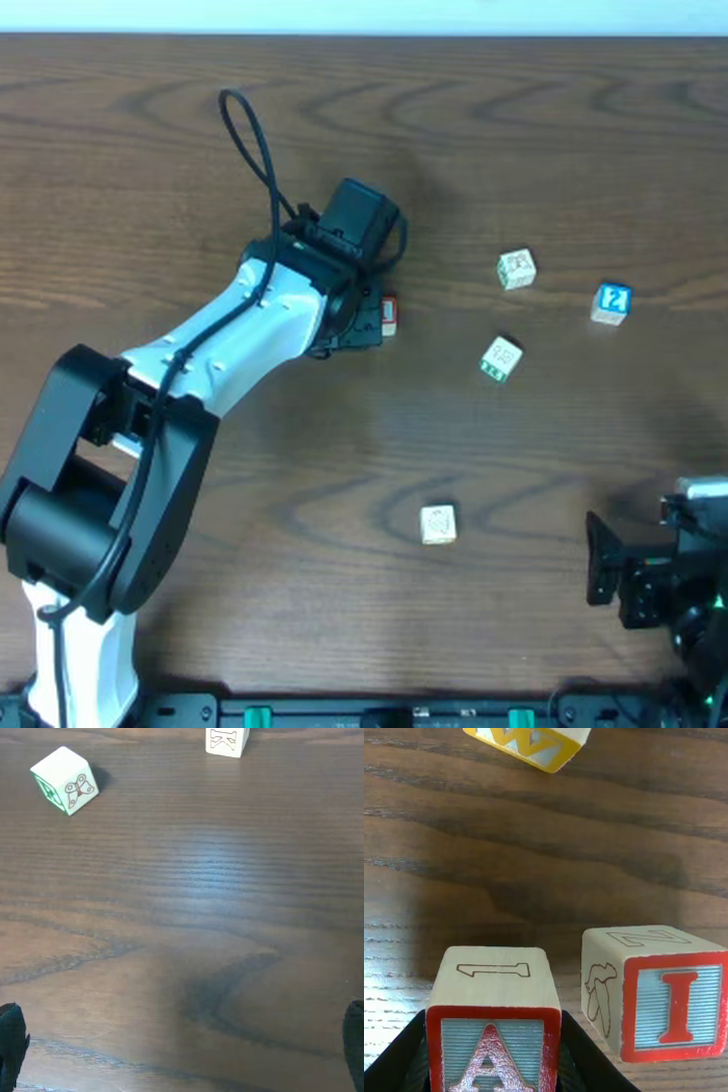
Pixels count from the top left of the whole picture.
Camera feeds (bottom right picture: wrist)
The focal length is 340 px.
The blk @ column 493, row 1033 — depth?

0.074 metres.

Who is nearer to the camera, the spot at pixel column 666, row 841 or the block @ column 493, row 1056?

The block @ column 493, row 1056.

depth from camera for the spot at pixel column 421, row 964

0.105 metres.

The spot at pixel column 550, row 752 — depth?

0.088 metres.

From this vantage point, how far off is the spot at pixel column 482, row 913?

0.107 metres.

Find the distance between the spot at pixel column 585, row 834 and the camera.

0.111 metres.

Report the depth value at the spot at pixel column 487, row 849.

0.104 metres.

